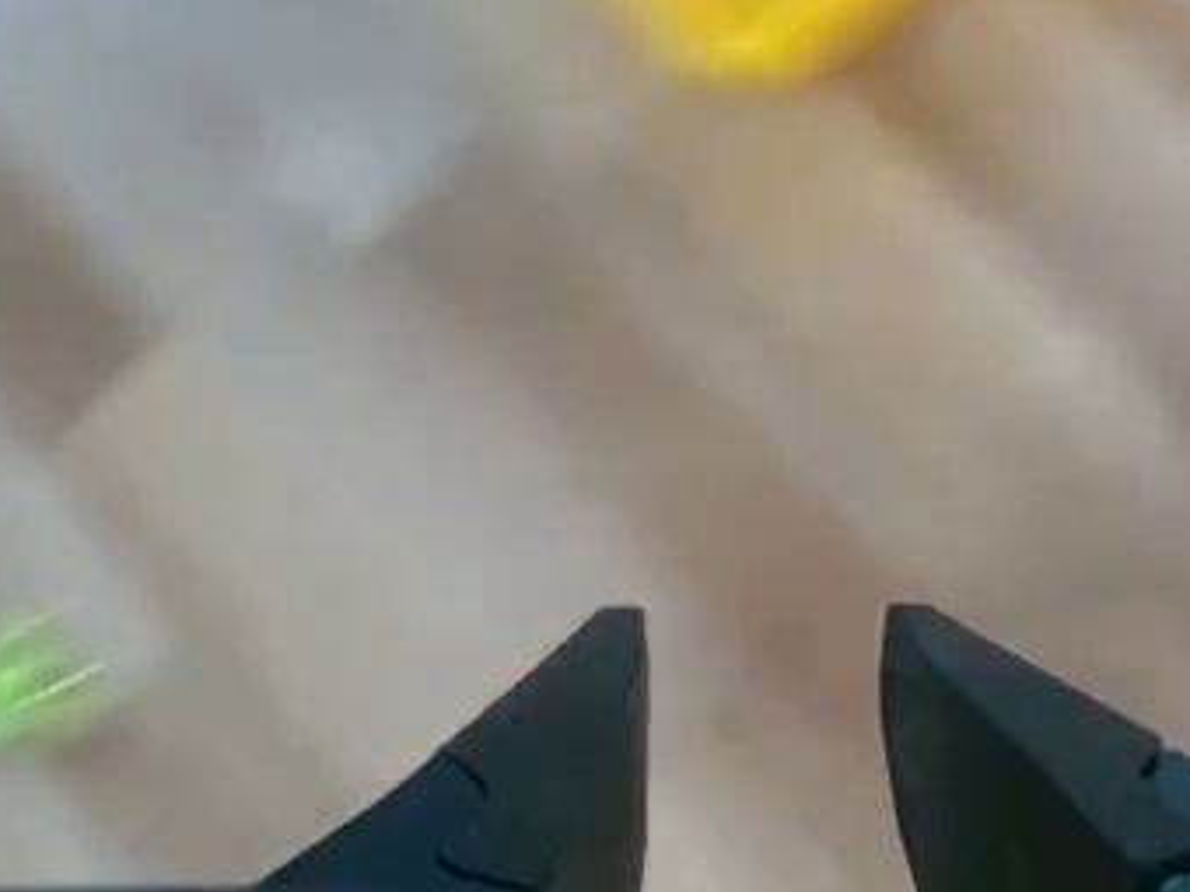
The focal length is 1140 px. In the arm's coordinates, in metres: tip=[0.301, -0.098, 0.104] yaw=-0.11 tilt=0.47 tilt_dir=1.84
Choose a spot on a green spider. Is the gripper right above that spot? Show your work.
Green spider: pixel (26, 690)
Where the gripper would land: (837, 601)
Gap right in the image ≈ -0.173 m
Gap up in the image ≈ -0.022 m
Image right, in the arm's axes = (cos(yaw), sin(yaw)) = (cos(-0.11), sin(-0.11)) = (0.994, -0.110)
Image up, in the arm's axes = (-sin(yaw), cos(yaw)) = (0.110, 0.994)
Move = gap right × image right + gap up × image up = -0.173 × (0.994, -0.110) + (-0.022) × (0.110, 0.994) = (-0.174, -0.003) m
Goal = tip + move = (0.301, -0.098) + (-0.174, -0.003) = (0.127, -0.101) m
Distance to move = √((-0.174)² + (-0.003)²) = 0.174 m
Lined up (within 0.02 m)? 0.174 ≥ 0.02, so no
